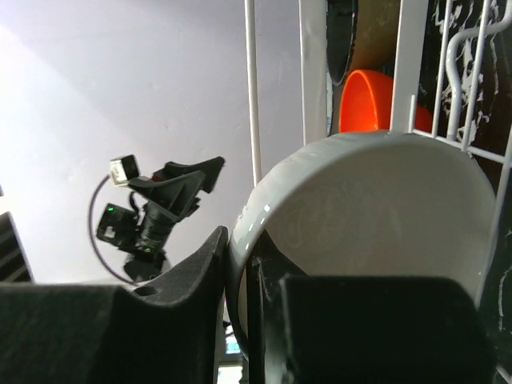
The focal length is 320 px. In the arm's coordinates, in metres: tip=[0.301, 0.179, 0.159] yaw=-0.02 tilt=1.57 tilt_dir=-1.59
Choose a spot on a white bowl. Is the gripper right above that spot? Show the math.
White bowl: pixel (379, 203)
Where the gripper would land: (440, 221)
Gap right in the picture ≈ -0.002 m
Gap up in the picture ≈ -0.011 m, ignoring height (the point only appears above the landing spot because of the viewpoint)
Picture right, in the arm's axes = (cos(yaw), sin(yaw)) = (cos(-0.02), sin(-0.02)) = (1.000, -0.020)
Picture up, in the arm's axes = (-sin(yaw), cos(yaw)) = (0.020, 1.000)
Move = gap right * picture right + gap up * picture up = -0.002 * (1.000, -0.020) + (-0.011) * (0.020, 1.000) = (-0.002, -0.011) m
Goal = tip + move = (0.301, 0.179) + (-0.002, -0.011) = (0.299, 0.168) m
Distance to move = sqrt((-0.002)^2 + (-0.011)^2) = 0.011 m
Lined up (within 0.02 m)? 0.011 < 0.02, so yes
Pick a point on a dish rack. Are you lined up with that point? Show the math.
Dish rack: pixel (312, 108)
Where the gripper would land: (440, 221)
Gap right in the picture ≈ -0.020 m
Gap up in the picture ≈ -0.066 m, ignoring height (the point only appears above the landing spot because of the viewpoint)
Picture right, in the arm's axes = (cos(yaw), sin(yaw)) = (cos(-0.02), sin(-0.02)) = (1.000, -0.020)
Picture up, in the arm's axes = (-sin(yaw), cos(yaw)) = (0.020, 1.000)
Move = gap right * picture right + gap up * picture up = -0.020 * (1.000, -0.020) + (-0.066) * (0.020, 1.000) = (-0.021, -0.066) m
Goal = tip + move = (0.301, 0.179) + (-0.021, -0.066) = (0.280, 0.113) m
Distance to move = sqrt((-0.021)^2 + (-0.066)^2) = 0.069 m
Lined up (within 0.02 m)? 0.069 >= 0.02, so no
